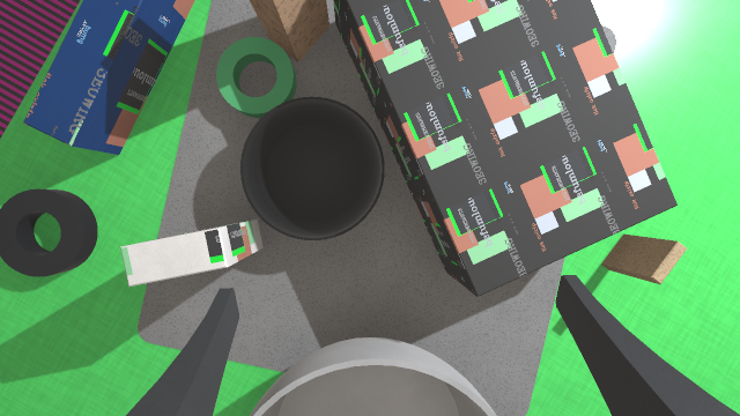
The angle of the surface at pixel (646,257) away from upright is 0°.
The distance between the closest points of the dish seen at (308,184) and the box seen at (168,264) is 0.009 meters.
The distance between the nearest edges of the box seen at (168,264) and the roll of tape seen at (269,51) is 0.078 meters.
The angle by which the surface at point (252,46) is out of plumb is 90°.
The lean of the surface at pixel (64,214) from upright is 90°.
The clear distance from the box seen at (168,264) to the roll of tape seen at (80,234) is 0.068 meters.
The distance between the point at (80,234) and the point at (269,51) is 0.192 meters.
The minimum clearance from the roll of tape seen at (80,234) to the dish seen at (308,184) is 0.126 meters.
